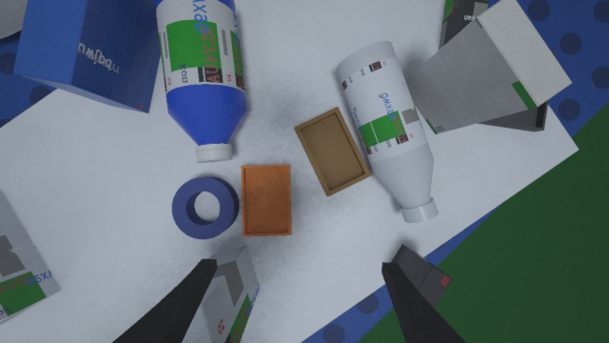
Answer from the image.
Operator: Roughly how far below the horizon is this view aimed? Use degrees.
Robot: 90°
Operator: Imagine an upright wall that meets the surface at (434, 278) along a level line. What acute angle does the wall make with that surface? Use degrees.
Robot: 90°
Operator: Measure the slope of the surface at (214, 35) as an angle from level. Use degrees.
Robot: 37°
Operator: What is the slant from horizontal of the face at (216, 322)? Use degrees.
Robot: 90°
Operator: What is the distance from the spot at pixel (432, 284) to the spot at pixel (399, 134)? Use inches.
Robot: 4.7 inches
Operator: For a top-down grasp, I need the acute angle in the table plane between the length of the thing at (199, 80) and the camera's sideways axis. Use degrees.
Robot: 83°
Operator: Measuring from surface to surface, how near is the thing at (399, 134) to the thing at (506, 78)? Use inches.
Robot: 0.4 inches
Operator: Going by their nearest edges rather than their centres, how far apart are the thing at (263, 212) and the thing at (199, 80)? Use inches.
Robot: 0.5 inches
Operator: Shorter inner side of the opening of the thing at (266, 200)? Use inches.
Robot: 1.7 inches
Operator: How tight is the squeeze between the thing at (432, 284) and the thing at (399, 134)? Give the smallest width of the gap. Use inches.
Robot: 1.1 inches
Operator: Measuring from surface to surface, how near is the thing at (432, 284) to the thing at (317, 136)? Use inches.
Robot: 3.0 inches
